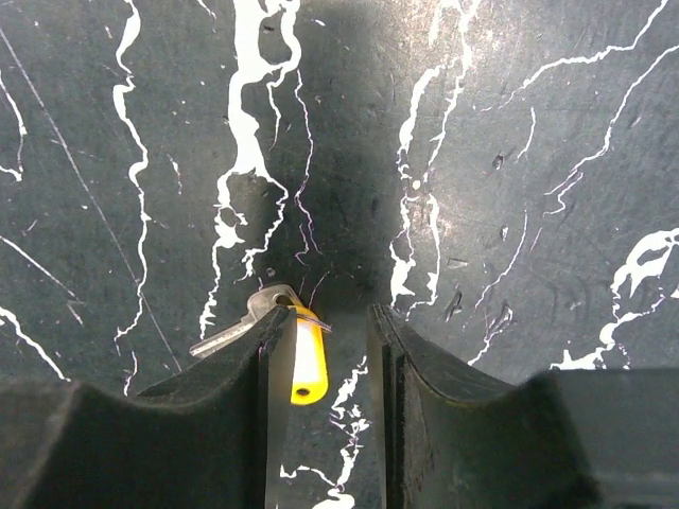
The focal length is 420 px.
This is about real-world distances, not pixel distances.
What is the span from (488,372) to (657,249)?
0.260 feet

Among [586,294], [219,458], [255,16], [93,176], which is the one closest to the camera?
[219,458]

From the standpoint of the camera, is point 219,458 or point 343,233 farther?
point 343,233

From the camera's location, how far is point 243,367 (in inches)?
3.39

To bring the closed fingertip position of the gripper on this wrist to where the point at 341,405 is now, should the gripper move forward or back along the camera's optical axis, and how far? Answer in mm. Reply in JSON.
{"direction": "forward", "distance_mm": 37}

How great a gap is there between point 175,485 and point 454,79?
0.410ft

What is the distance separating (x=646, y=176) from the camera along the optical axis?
0.461 feet

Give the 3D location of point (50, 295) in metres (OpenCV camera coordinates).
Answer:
(-0.112, 0.014, 0.160)

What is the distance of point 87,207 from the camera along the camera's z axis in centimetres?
14.4

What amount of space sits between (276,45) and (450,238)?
0.09m

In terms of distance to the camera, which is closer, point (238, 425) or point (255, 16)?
point (238, 425)

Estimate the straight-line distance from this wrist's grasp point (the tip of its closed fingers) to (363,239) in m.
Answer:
0.03

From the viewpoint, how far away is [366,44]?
0.12 metres

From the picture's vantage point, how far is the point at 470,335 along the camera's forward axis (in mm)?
169

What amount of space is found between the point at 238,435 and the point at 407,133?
101 millimetres

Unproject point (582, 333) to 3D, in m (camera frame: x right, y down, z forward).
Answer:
(0.099, 0.031, 0.169)

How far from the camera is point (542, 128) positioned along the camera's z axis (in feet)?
0.44

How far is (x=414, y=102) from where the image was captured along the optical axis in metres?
0.13

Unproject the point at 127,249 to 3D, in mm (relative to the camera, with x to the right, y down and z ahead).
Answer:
(-78, -3, 151)

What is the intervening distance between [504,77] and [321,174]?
0.209 feet

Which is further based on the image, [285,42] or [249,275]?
[249,275]

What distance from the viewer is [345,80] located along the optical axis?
0.13 m

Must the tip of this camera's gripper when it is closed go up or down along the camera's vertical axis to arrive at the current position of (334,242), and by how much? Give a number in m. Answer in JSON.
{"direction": "up", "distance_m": 0.023}

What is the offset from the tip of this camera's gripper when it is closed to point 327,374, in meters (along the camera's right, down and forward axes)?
(0.003, 0.033, 0.029)

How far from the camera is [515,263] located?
155 millimetres

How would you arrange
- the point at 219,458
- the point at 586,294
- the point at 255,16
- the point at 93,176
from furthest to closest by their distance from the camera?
1. the point at 586,294
2. the point at 93,176
3. the point at 255,16
4. the point at 219,458

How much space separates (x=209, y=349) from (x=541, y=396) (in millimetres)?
150
